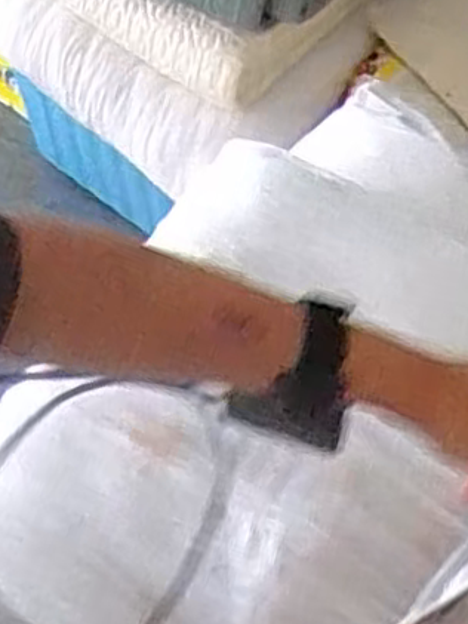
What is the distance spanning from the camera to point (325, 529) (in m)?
0.68

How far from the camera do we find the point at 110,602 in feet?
2.15

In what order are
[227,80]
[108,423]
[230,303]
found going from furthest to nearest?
[227,80]
[108,423]
[230,303]

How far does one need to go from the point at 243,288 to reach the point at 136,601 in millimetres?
258

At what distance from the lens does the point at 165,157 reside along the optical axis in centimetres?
127.7

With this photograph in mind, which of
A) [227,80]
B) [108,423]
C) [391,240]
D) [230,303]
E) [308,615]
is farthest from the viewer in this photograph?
[227,80]

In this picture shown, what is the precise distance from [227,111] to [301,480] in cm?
60.5

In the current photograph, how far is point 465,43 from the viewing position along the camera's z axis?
1133 mm

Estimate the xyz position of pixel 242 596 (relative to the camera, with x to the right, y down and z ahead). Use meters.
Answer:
(0.006, 0.183, 0.662)

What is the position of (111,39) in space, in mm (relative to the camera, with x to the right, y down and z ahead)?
(-160, -356, 1243)

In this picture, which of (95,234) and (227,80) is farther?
(227,80)

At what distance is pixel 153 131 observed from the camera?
49.85 inches

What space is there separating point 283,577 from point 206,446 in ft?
0.34

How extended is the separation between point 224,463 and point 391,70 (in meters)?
0.64

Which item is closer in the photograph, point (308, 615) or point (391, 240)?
point (308, 615)

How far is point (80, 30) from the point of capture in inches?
50.27

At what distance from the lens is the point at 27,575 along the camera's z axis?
662 millimetres

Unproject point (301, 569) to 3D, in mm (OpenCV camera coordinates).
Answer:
(45, 168, 668)

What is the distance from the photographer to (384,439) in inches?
27.35

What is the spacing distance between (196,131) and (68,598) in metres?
0.71

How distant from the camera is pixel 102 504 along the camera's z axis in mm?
693

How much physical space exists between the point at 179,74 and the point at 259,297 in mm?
757
